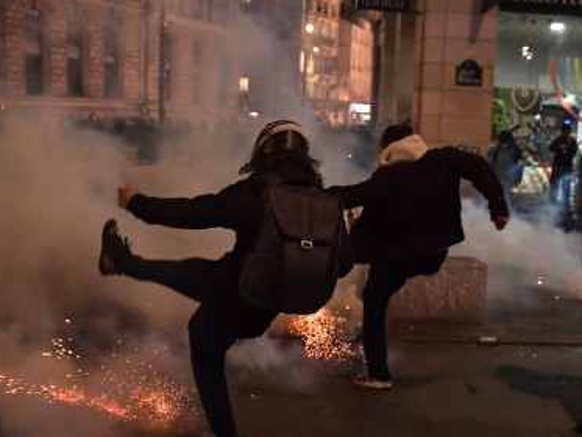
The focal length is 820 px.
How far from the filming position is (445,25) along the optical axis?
40.0ft

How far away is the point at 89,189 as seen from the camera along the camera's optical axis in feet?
29.6

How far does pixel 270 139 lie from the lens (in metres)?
3.29

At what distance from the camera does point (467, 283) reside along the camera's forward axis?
233 inches

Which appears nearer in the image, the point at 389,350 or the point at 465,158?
the point at 465,158

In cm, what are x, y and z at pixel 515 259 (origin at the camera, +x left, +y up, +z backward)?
(-226, -42, -845)

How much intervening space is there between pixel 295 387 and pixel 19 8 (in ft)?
105

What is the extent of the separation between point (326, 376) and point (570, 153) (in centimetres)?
784

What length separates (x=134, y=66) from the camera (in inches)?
1573

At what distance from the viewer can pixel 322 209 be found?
10.3ft

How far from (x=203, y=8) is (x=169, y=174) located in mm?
36914

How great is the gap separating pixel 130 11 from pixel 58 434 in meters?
37.8

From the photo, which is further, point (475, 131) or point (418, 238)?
point (475, 131)

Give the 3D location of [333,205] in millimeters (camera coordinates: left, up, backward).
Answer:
(-160, 51, -3167)

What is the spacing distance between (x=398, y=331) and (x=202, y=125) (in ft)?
55.4

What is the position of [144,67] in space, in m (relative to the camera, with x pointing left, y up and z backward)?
(7.23, 7.42, -40.10)

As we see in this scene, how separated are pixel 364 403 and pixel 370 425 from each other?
0.29 meters

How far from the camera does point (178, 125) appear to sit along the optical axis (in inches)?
906

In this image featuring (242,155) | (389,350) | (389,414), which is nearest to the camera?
(389,414)

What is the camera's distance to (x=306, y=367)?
15.9 feet

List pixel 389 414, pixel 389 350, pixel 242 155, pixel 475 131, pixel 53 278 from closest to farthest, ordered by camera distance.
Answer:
pixel 389 414, pixel 389 350, pixel 53 278, pixel 475 131, pixel 242 155

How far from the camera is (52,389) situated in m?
4.16

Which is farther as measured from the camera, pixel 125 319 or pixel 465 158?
pixel 125 319
